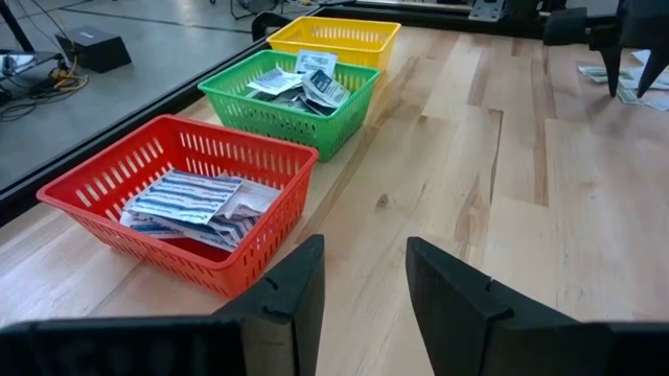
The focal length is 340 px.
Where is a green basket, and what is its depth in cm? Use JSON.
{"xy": [247, 114], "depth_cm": 33.2}
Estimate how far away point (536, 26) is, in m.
0.573
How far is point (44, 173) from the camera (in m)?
0.294
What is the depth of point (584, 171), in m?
0.308
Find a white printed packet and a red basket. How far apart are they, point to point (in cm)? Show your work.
White printed packet: at (184, 197), depth ≈ 24.4 cm
Red basket: at (182, 144), depth ≈ 29.3 cm
Gap across the image ≈ 5.2 cm
Depth gap = 29.3 - 24.4 = 4.9 cm
Straight-line distance = sqrt(gap across the image^2 + depth gap^2) = sqrt(5.2^2 + 4.9^2) = 7.1 cm
